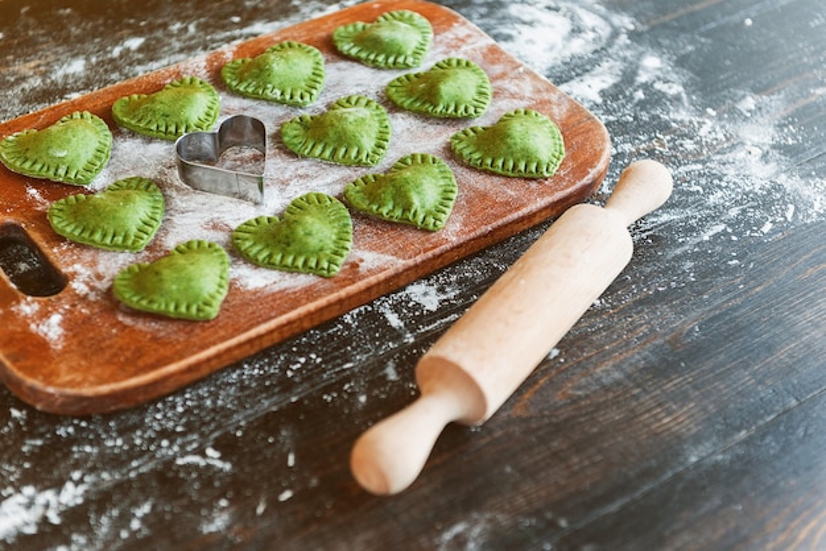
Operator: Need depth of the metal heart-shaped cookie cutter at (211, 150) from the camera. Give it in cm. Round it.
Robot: 94 cm
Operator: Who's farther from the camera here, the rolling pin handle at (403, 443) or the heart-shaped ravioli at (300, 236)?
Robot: the heart-shaped ravioli
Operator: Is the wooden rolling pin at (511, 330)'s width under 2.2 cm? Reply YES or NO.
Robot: NO
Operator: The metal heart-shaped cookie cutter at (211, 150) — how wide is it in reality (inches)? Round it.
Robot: 2 in
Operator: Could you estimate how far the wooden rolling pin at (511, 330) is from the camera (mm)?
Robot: 781 mm
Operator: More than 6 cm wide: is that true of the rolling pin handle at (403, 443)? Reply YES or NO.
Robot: NO
